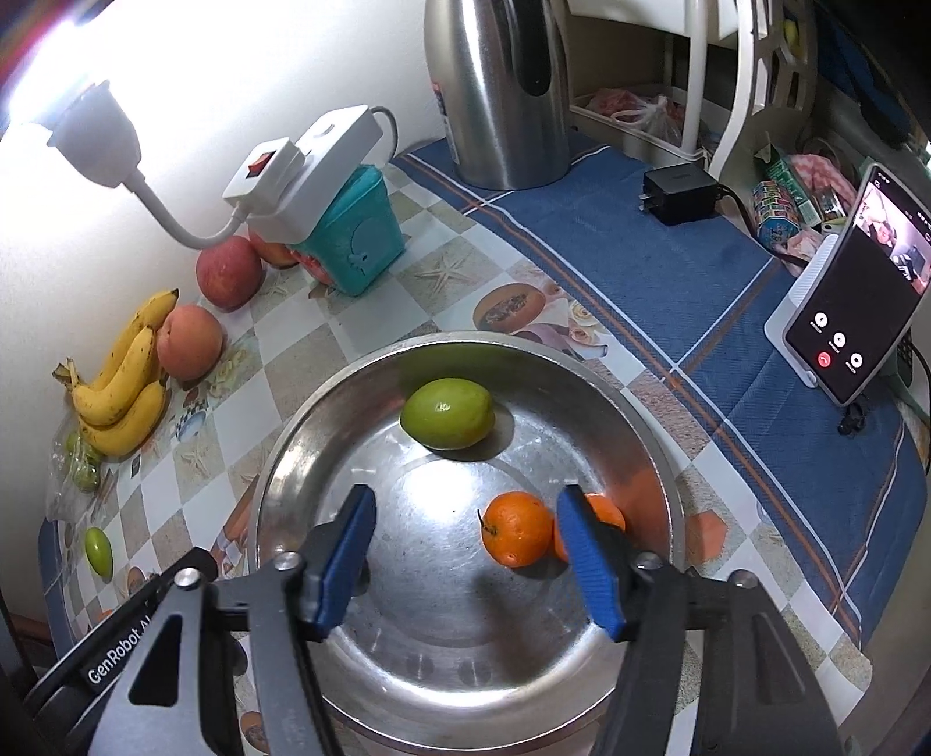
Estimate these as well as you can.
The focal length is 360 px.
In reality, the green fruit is 5.3 cm wide.
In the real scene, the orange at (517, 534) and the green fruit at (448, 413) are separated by 7.0 cm, point to point.
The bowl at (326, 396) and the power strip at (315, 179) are 13.8 cm apart.
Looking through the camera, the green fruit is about 18.4 cm away.
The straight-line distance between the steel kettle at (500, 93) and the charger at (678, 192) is 17.3 cm.
